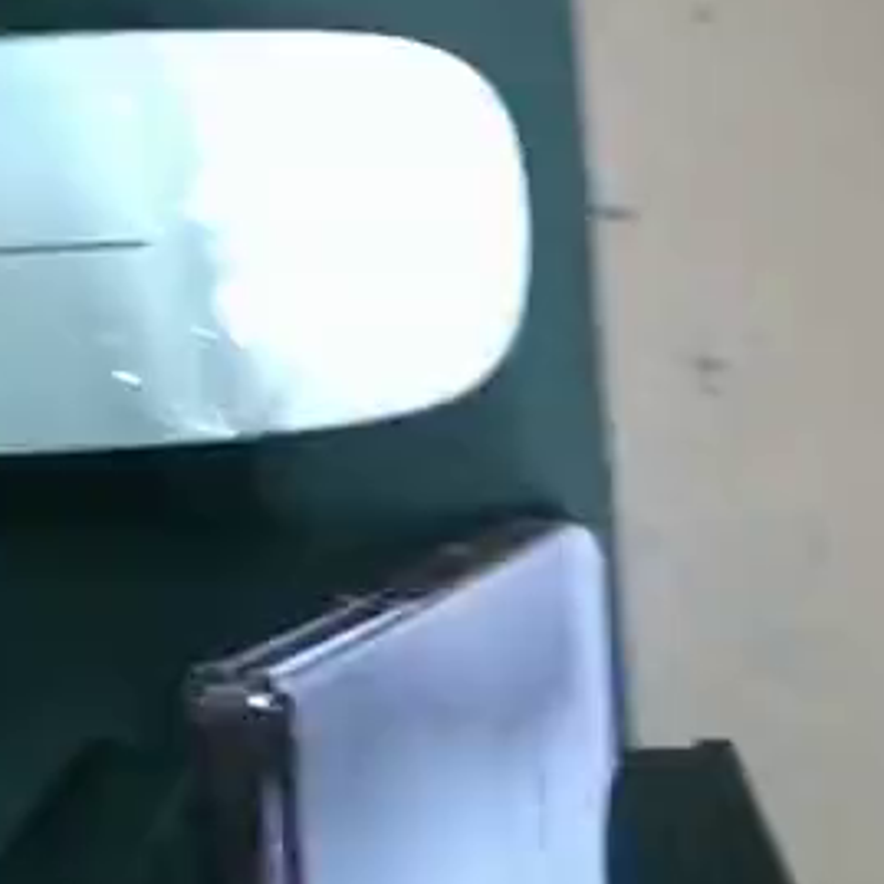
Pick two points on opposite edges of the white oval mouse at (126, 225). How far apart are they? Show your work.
True size ~ 5.6 cm
Edge pixels: (118, 35), (136, 445)
Size in the image = sqrt((136 - 118)**2 + (445 - 35)**2) = 410 px
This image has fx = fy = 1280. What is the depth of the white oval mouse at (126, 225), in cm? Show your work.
Depth = focal length * true size / size in the image = 1280 * 5.6 / 410 = 17.5 cm
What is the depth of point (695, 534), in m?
0.23
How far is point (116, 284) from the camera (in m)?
0.17
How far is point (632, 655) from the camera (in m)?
0.23
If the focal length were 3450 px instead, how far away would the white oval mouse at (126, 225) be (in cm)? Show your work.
Depth = focal length * true size / size in the image = 3450 * 5.6 / 410 = 47.1 cm
